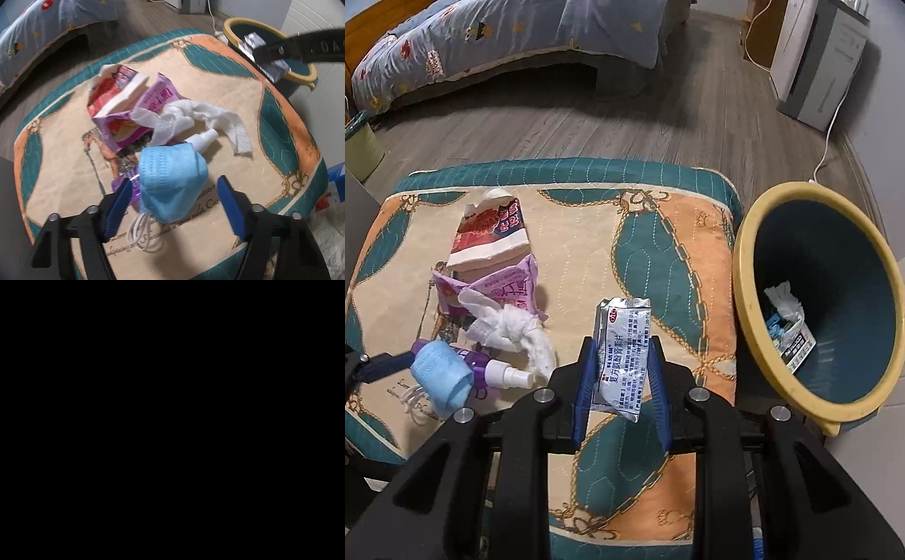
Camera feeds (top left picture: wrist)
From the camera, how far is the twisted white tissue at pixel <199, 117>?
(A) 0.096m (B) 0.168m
(B)

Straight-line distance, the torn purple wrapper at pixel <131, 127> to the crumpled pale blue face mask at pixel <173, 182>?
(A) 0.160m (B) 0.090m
(B)

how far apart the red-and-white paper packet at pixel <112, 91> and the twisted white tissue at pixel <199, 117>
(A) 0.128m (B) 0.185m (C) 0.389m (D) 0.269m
(A)

